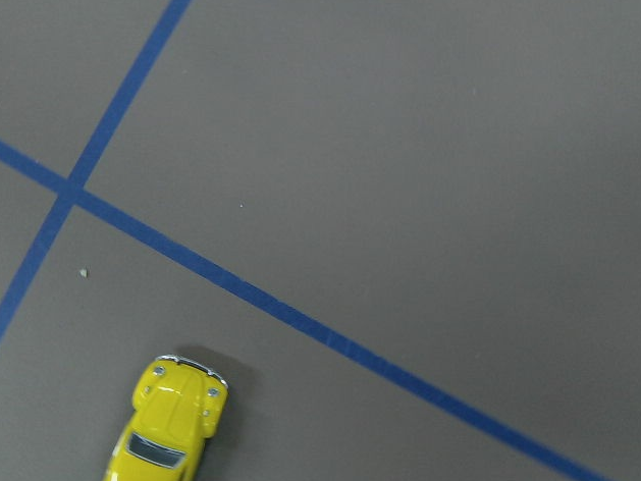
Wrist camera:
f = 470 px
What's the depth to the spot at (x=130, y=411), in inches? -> It's roughly 10.7 in from the lens.
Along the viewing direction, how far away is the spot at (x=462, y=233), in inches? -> Looks like 10.8 in.
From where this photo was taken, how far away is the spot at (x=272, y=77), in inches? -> Looks like 10.6 in.
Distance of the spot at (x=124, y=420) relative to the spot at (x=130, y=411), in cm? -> It comes to 0.6 cm.
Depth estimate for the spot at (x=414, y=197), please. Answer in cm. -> 27.3 cm.
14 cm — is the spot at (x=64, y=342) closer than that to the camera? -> Nope
